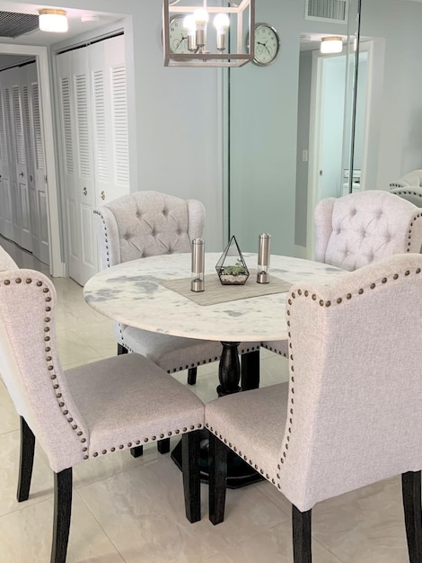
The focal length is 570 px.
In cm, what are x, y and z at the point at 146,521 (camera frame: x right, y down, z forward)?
(-23, 86, 213)

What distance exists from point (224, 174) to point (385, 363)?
288 cm

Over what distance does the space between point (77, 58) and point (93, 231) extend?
4.54 feet

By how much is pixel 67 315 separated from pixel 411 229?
106 inches

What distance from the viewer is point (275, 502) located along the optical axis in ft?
7.35

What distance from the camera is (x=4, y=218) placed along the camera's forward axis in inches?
269

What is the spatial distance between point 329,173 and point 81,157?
7.37 feet

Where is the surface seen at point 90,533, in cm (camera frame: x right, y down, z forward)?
(-42, 88, 207)

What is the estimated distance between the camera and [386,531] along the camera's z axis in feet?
6.83

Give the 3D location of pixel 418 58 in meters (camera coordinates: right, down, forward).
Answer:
(1.04, -1.12, 2.80)

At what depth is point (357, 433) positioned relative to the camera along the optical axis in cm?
153

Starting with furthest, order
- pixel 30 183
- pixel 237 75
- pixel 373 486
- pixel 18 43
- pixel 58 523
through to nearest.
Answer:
pixel 30 183, pixel 18 43, pixel 237 75, pixel 373 486, pixel 58 523

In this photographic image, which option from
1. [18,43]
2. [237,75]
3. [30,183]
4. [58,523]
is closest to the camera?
[58,523]

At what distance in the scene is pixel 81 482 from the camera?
2.37 m

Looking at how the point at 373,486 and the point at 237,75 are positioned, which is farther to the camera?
the point at 237,75

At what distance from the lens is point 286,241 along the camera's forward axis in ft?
12.8

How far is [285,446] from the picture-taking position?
159 centimetres

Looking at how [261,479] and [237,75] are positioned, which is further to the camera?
[237,75]

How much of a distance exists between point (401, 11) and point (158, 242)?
1.71 meters

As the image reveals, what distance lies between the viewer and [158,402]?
1.95 m

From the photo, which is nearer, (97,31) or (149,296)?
(149,296)

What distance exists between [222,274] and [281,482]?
0.89 m

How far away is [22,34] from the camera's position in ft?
14.4
